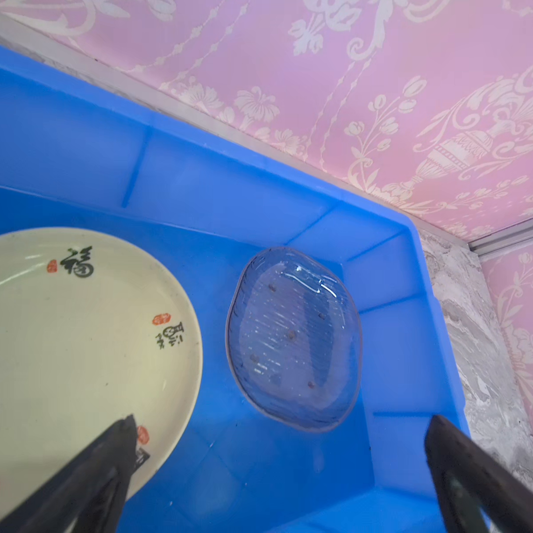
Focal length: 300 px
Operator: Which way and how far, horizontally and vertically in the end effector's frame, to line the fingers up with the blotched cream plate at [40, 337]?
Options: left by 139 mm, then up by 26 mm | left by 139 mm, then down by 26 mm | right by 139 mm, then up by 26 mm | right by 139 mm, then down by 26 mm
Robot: left by 139 mm, then down by 26 mm
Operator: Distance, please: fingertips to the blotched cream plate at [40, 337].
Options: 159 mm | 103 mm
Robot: 159 mm
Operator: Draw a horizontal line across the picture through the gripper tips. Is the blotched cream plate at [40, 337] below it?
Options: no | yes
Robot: no
